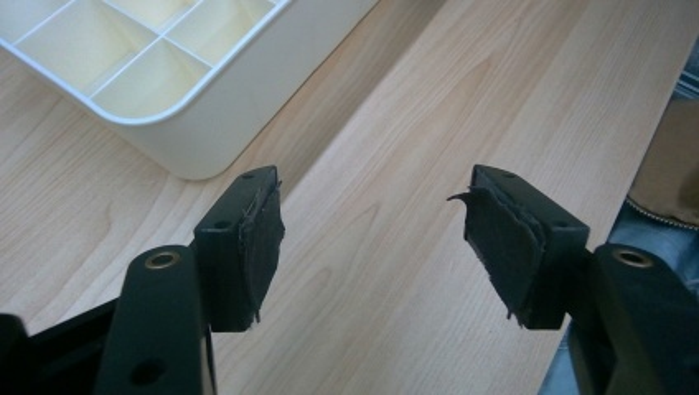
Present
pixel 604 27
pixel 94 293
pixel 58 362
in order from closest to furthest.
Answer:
pixel 58 362 → pixel 94 293 → pixel 604 27

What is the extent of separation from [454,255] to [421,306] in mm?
36

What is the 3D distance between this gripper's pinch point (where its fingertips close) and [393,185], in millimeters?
119

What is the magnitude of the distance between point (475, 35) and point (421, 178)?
131mm

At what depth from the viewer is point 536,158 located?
0.767 feet

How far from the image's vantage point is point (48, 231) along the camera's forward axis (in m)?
0.210

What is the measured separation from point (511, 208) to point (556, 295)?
0.022 m

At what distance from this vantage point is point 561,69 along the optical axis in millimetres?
261

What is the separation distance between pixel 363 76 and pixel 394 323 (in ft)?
0.549

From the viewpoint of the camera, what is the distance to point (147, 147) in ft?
0.583

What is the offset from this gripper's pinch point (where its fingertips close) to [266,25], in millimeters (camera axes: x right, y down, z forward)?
(-45, -79, 65)

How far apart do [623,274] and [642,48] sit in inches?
11.61

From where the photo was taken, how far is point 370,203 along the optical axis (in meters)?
0.220

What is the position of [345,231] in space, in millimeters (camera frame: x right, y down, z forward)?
(-3, 20, 213)

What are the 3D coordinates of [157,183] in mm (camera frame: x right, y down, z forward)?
(-120, -9, 223)

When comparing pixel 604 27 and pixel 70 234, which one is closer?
pixel 70 234

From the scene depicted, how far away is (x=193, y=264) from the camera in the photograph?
0.246 feet

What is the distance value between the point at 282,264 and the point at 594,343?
0.530 ft

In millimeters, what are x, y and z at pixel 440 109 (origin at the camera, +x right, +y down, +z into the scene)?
(63, -61, 246)

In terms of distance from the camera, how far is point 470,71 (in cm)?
25.9

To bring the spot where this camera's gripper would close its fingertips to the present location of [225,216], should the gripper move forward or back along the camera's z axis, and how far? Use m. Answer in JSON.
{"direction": "back", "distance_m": 0.025}

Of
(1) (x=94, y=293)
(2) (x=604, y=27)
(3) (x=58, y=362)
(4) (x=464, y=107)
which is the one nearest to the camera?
(3) (x=58, y=362)

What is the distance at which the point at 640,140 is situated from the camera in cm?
24.0

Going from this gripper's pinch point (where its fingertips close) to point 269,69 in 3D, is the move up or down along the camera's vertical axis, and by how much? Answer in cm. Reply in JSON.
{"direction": "up", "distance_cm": 6.6}

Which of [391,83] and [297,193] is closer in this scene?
[297,193]

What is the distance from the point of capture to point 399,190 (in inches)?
8.81

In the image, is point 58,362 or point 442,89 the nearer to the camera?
point 58,362
